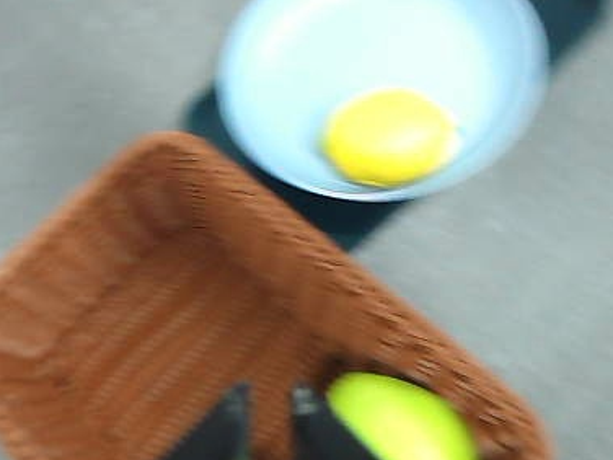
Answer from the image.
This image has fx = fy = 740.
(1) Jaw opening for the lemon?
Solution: about 7.3 centimetres
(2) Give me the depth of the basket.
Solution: about 47.3 centimetres
